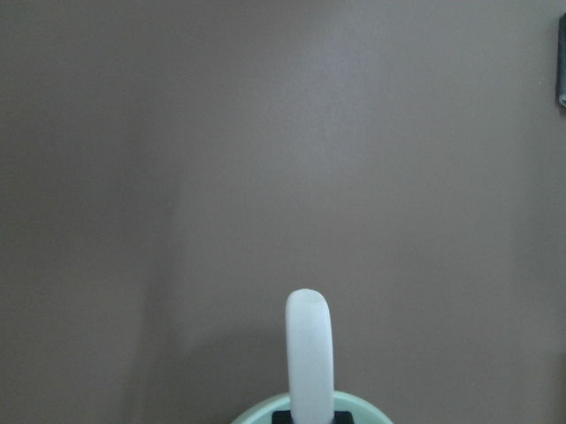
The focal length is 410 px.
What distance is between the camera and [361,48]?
0.33m

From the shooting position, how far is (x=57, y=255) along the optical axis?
230 mm

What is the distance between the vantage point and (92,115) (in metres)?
0.25

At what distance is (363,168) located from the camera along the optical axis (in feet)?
1.02

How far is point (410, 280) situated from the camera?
30.5 cm

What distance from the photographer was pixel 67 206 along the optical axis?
9.31 inches

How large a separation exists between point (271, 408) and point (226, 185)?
0.14 meters

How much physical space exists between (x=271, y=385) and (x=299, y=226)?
0.339 ft

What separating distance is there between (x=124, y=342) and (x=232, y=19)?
22.8 centimetres

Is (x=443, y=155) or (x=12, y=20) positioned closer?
(x=12, y=20)

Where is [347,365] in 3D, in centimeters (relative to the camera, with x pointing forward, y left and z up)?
(27.6, -4.3, -10.1)

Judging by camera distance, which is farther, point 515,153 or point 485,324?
point 515,153

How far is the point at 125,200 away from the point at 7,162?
66 millimetres

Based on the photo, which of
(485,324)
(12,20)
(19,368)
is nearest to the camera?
(19,368)

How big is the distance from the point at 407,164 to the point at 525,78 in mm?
175

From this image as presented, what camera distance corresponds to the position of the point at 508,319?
1.081ft

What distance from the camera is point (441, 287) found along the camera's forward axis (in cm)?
31.3

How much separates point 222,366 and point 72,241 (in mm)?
114

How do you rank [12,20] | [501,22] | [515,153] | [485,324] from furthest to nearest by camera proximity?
[501,22] → [515,153] → [485,324] → [12,20]

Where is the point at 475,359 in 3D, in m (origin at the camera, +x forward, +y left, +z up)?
(0.311, -0.145, -0.110)

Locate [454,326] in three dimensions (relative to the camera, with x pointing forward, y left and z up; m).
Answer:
(0.311, -0.129, -0.085)

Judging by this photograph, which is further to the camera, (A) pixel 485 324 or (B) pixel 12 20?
(A) pixel 485 324

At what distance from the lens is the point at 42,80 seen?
0.24m
